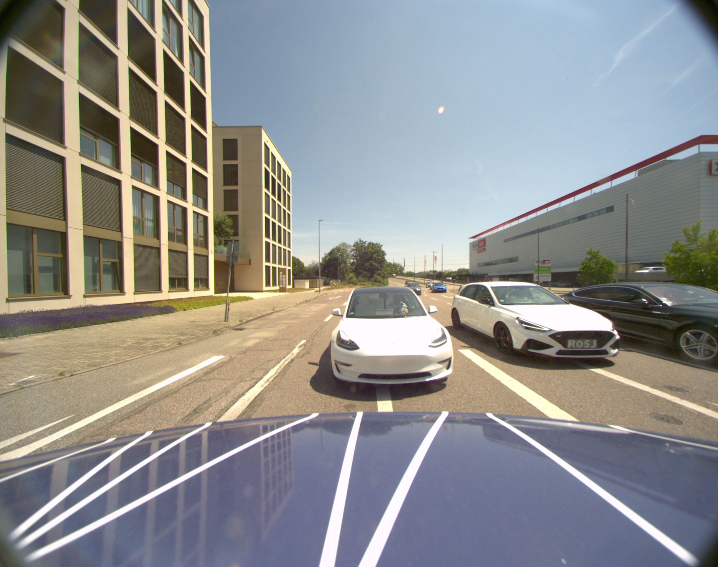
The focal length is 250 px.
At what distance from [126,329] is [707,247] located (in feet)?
151

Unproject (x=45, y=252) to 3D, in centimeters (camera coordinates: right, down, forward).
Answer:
(-1436, -152, 1151)

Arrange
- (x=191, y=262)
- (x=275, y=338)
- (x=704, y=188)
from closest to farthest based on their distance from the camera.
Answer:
(x=275, y=338) → (x=191, y=262) → (x=704, y=188)

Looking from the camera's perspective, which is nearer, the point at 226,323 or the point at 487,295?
the point at 487,295

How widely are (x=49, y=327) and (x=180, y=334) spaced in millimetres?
3598

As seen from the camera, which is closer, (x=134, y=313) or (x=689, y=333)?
(x=689, y=333)

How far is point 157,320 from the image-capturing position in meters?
11.6

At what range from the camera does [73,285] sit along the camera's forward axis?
1209 centimetres

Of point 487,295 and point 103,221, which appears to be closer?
point 487,295

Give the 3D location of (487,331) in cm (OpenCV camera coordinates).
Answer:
(284, 100, 562)

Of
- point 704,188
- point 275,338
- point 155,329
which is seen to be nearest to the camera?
point 275,338

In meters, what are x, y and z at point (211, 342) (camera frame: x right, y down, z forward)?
(-4.83, 1.81, 8.18)

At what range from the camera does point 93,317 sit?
964cm

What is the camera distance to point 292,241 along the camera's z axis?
49.1 meters

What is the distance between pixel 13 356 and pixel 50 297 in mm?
7880

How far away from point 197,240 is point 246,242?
1201cm

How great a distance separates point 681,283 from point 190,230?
48.0 metres

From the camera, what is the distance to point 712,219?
165 feet

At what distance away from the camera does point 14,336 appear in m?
7.27

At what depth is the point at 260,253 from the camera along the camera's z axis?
35092 mm

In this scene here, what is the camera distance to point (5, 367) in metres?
5.38

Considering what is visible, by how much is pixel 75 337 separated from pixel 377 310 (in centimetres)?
980

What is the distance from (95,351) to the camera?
6.65m
